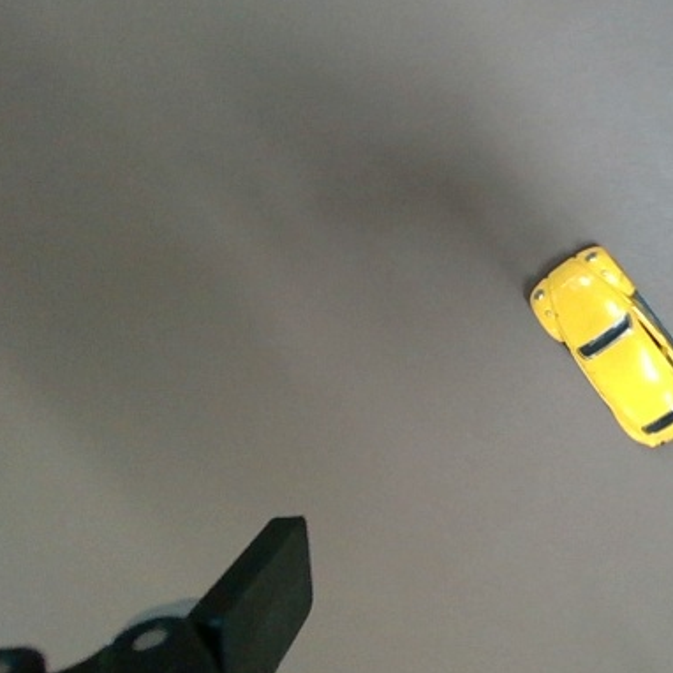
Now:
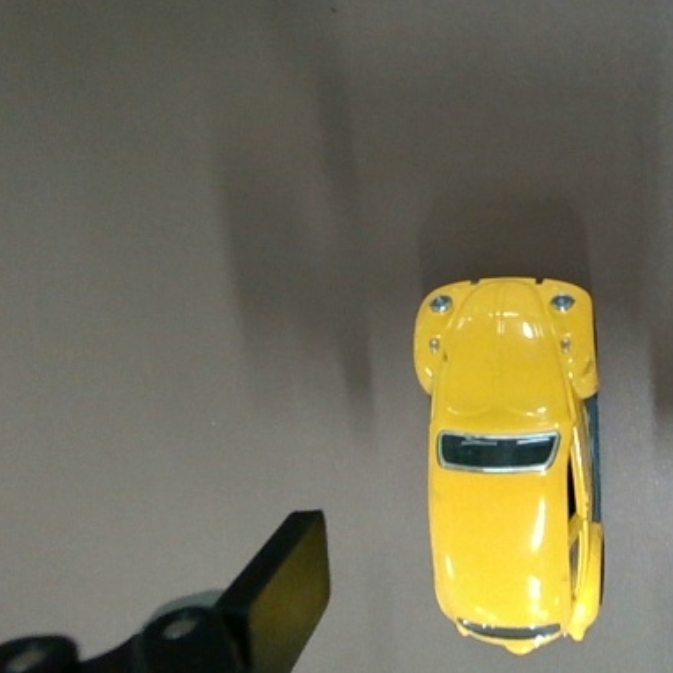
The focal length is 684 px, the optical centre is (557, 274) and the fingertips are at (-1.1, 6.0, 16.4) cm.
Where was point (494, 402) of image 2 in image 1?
[589, 319]
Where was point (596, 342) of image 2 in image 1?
[618, 265]
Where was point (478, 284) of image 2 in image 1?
[550, 275]
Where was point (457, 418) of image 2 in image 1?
[579, 337]
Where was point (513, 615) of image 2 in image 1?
[661, 409]
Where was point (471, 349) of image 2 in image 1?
[565, 305]
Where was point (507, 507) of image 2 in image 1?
[625, 357]
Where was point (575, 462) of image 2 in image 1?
[644, 321]
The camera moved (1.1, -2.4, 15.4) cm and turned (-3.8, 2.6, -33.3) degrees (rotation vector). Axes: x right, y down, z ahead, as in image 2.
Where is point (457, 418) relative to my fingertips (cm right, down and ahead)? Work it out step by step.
Match in image 1: (579, 337)
Lens distortion: small
Corrected for the turn = (579, 337) rotated by (3.8, -2.6, 33.3) degrees = (524, 287)
Parallax in y = 287 - 418 = -131 px
Pixels from centre = 287 - 274 = 13 px
Depth = (focal length · move down - pixels from centre · move ahead) / parallax = (684 · (-2.4) - 13 · 15.4) / (-131) = (-1641.6 - 200.2) / (-131) = -1841.8 / (-131) = 14.1 cm
Right of the camera = (x - centre x) · depth / focal length = (457 - 557) · 14.1 / 684 = -2.1 cm
Down from the camera = (y - centre y) · depth / focal length = (418 - 274) · 14.1 / 684 = 3.0 cm
Offset = (right, down, depth) - fingertips = (-2.1, 3.0, 14.1) - (-1.1, 6.0, 16.4) = (-1.0, -3.0, -2.3) cm
Between the fingers? no
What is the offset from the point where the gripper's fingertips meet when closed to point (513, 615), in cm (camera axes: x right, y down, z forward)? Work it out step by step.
Match in image 1: (661, 409)
Lens distortion: small
Corrected for the turn = (661, 409) rotated by (3.8, -2.6, 33.3) degrees = (553, 390)
Parallax in y = 390 - 615 = -225 px
Pixels from centre = 390 - 274 = 116 px
Depth = (focal length · move down - pixels from centre · move ahead) / parallax = (684 · (-2.4) - 116 · 15.4) / (-225) = (-1641.6 - 1786.4) / (-225) = -3428 / (-225) = 15.2 cm
Right of the camera = (x - centre x) · depth / focal length = (513 - 557) · 15.2 / 684 = -1.0 cm
Down from the camera = (y - centre y) · depth / focal length = (615 - 274) · 15.2 / 684 = 7.6 cm
Offset = (right, down, depth) - fingertips = (-1.0, 7.6, 15.2) - (-1.1, 6.0, 16.4) = (0.1, 1.6, -1.2) cm
Between the fingers? maybe
